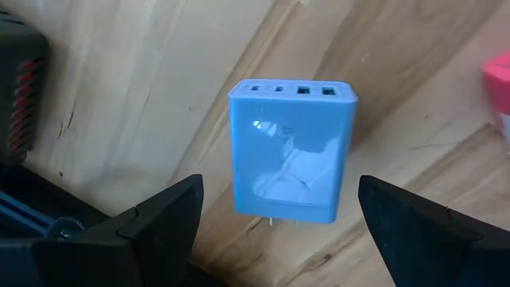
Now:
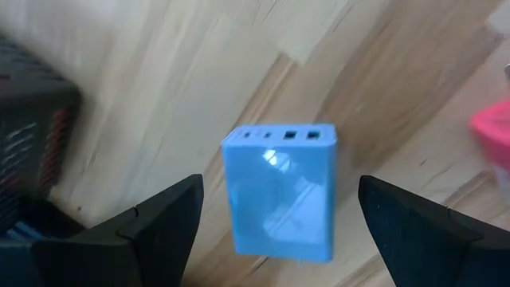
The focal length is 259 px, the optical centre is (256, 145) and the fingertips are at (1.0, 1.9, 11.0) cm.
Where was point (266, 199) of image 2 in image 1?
[272, 157]
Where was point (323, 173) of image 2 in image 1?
[337, 132]
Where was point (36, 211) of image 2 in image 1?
[10, 177]
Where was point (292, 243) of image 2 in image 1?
[295, 204]
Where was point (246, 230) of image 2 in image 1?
[248, 189]
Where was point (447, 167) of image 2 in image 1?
[452, 120]
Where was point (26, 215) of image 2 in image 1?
[1, 181]
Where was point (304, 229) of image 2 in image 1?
[310, 189]
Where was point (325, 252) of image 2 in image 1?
[328, 214]
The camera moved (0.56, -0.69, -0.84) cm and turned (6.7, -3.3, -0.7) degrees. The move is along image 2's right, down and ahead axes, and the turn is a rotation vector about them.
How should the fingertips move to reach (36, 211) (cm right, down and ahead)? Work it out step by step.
Match in image 1: (10, 177)
Lens distortion: small
Without the rotation = (10, 177) rotated by (-6.7, 3.3, 0.7) degrees = (32, 203)
Disparity in y = 203 - 211 = -8 px, too small to triangulate
Depth ≈ 16.7 cm
Right of the camera ≈ -14.4 cm
Down from the camera ≈ 4.3 cm
From the fingertips = (right, down, depth) - fingertips = (-14.4, 4.3, 16.7) - (1.0, 1.9, 11.0) = (-15.4, 2.4, 5.7) cm
Between the fingers? no
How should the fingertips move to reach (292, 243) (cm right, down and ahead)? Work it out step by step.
Match in image 1: (295, 204)
Lens distortion: small
Without the rotation = (295, 204) rotated by (-6.7, 3.3, 0.7) degrees = (311, 238)
Disparity in x = 311 - 292 = 19 px
Pixels from centre = 311 - 256 = 55 px
Depth = (focal length * move right - pixels from centre * move ahead) / disparity = (259 * 0.56 - 55 * (-0.84)) / 19 = (145.04 - (-46.2)) / 19 = 191.24 / 19 = 10.1 cm
Right of the camera = (x - centre x) * depth / focal length = (292 - 256) * 10.1 / 259 = 1.4 cm
Down from the camera = (y - centre y) * depth / focal length = (243 - 145) * 10.1 / 259 = 3.8 cm
From the fingertips = (right, down, depth) - fingertips = (1.4, 3.8, 10.1) - (1.0, 1.9, 11.0) = (0.4, 1.9, -0.9) cm
Between the fingers? maybe
